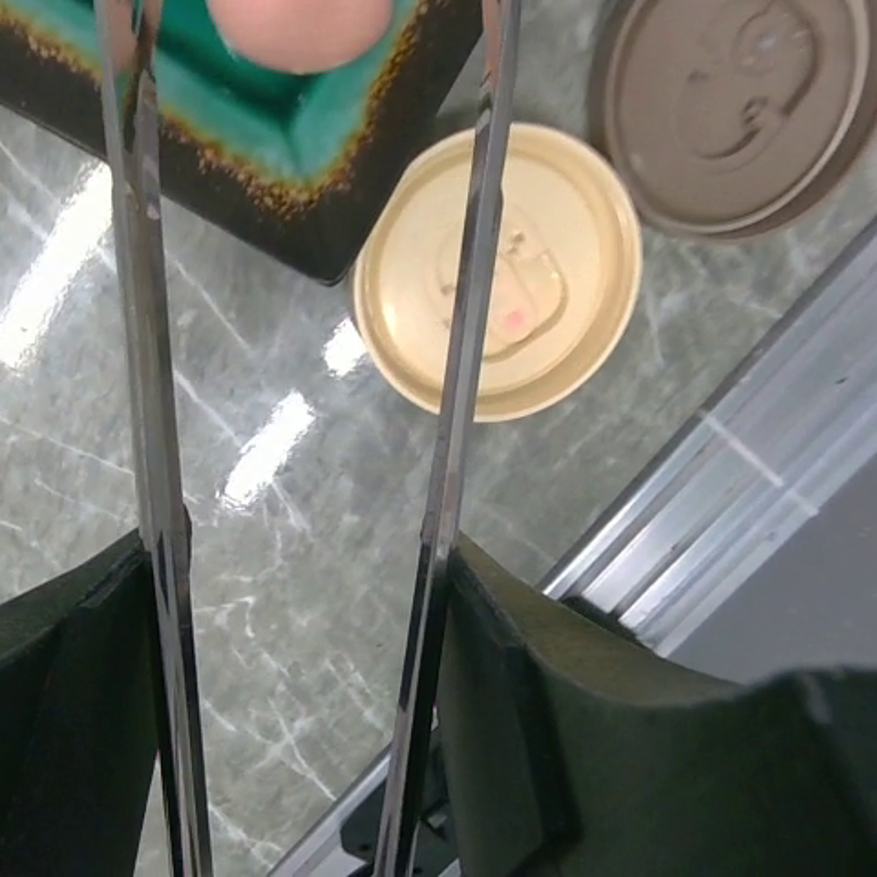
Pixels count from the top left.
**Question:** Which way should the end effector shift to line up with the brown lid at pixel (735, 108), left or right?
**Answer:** right

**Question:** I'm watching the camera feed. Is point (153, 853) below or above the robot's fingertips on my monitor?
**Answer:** below

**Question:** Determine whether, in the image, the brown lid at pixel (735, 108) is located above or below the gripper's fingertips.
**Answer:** above

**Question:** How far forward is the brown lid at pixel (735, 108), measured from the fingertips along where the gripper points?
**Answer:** 20.2cm

